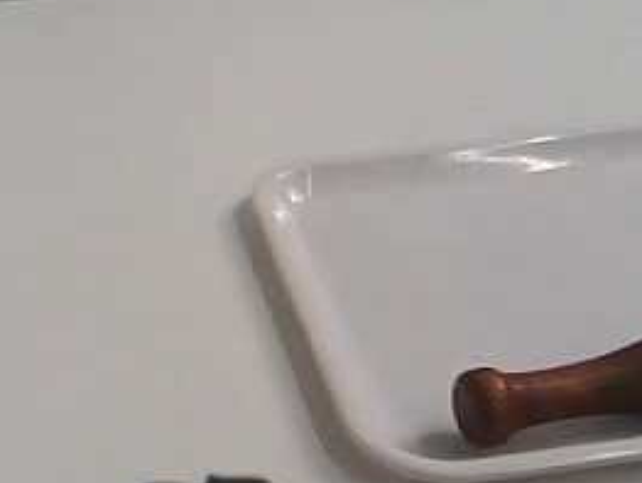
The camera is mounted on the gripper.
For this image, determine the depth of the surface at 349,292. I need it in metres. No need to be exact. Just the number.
0.45
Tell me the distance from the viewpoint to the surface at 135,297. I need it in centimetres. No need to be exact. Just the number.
45
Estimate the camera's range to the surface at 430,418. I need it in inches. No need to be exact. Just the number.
16
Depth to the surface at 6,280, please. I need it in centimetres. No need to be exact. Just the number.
46
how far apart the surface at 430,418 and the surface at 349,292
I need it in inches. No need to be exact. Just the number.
3
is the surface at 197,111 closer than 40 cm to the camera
No.
